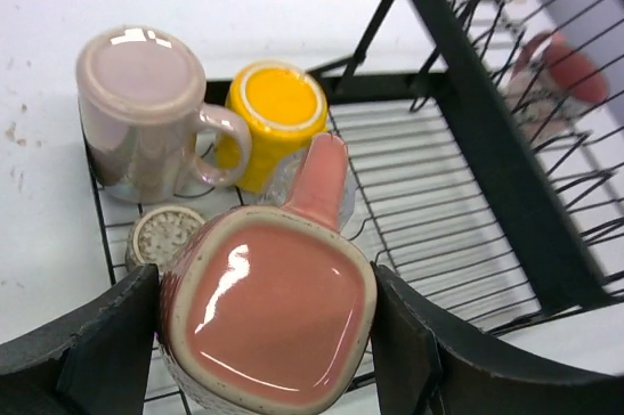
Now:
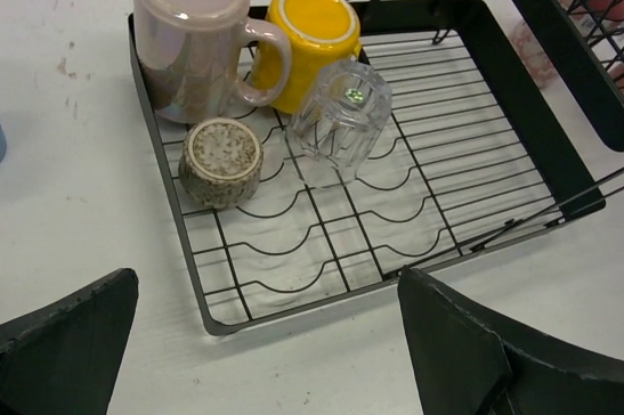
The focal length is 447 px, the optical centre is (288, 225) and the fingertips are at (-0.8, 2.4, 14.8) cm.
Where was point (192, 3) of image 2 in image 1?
[138, 94]
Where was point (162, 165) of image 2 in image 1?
[106, 251]
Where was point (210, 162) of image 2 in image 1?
[156, 256]
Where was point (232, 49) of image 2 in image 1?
[185, 135]
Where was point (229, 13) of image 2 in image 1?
[180, 104]
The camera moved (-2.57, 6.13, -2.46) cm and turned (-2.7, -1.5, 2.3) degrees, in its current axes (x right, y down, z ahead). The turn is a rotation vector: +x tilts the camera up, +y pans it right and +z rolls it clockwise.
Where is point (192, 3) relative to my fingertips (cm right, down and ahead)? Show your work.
Match in image 1: (138, 94)
Lens distortion: small
Without the rotation = (138, 94) rotated by (2.7, 1.5, -2.3) degrees = (143, 78)
Parallax in y = 78 - 3 = 75 px
Pixels from centre = 78 - 225 = -147 px
Depth = (focal length * move down - pixels from centre * move ahead) / parallax = (447 * 6.13 - (-147) * (-2.46)) / 75 = (2740.11 - 361.62) / 75 = 2378.49 / 75 = 31.7 cm
Right of the camera ~ -6.9 cm
Down from the camera ~ -15.9 cm
Offset = (right, down, depth) - fingertips = (-6.9, -15.9, 31.7) - (-0.8, 2.4, 14.8) = (-6.1, -18.3, 16.9) cm
If I closed now, would that point be between the fingertips? no
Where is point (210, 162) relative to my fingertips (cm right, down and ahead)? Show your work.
Match in image 1: (156, 256)
Lens distortion: small
Without the rotation = (156, 256) rotated by (2.7, 1.5, -2.3) degrees = (170, 240)
Parallax in y = 240 - 162 = 78 px
Pixels from centre = 240 - 225 = 15 px
Depth = (focal length * move down - pixels from centre * move ahead) / parallax = (447 * 6.13 - 15 * (-2.46)) / 78 = (2740.11 - (-36.9)) / 78 = 2777.01 / 78 = 35.6 cm
Right of the camera = (x - centre x) * depth / focal length = (210 - 288) * 35.6 / 447 = -6.2 cm
Down from the camera = (y - centre y) * depth / focal length = (162 - 225) * 35.6 / 447 = -5.0 cm
Offset = (right, down, depth) - fingertips = (-6.2, -5.0, 35.6) - (-0.8, 2.4, 14.8) = (-5.4, -7.4, 20.8) cm
If I closed now, would that point be between the fingertips? no
